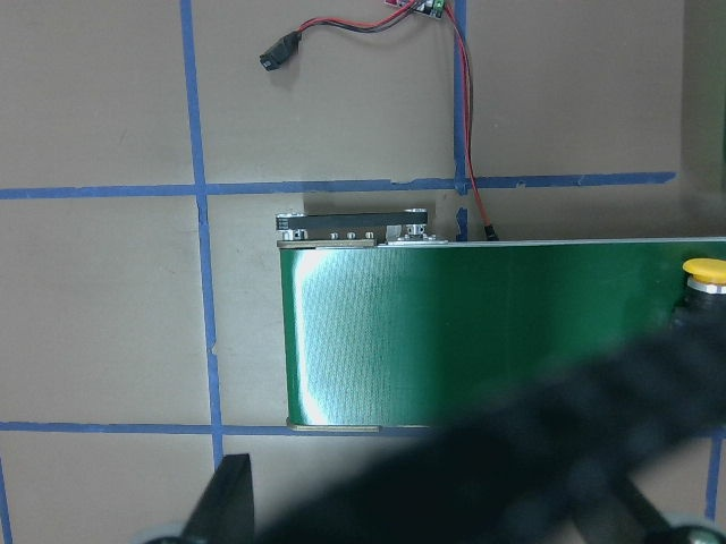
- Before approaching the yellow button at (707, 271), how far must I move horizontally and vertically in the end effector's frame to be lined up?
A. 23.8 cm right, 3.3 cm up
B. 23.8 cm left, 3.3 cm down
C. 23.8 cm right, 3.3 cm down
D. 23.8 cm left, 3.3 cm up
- A
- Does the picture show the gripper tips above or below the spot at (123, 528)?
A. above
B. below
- A
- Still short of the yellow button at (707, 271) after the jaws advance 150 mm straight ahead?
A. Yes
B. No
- A
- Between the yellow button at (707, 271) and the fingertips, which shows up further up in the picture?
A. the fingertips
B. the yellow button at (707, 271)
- B
